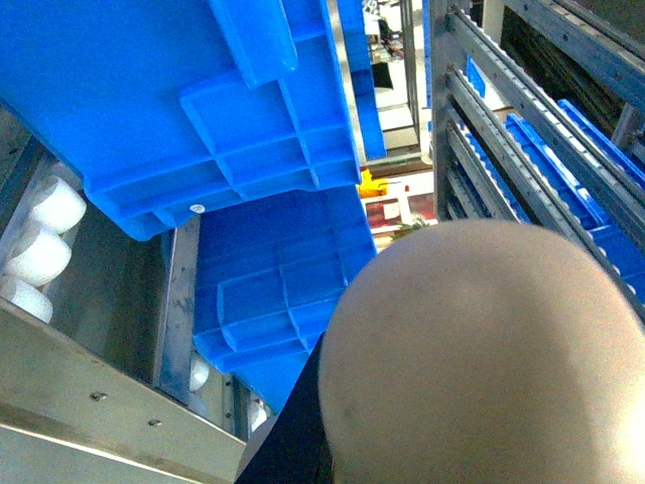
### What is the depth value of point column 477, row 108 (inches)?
I'd say 33.7 inches.

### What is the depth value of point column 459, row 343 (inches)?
I'd say 2.5 inches.

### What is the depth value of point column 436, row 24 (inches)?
I'd say 35.8 inches.

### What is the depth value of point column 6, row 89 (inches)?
I'd say 7.5 inches.

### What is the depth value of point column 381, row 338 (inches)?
I'd say 2.7 inches.

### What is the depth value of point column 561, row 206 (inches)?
I'd say 25.2 inches.

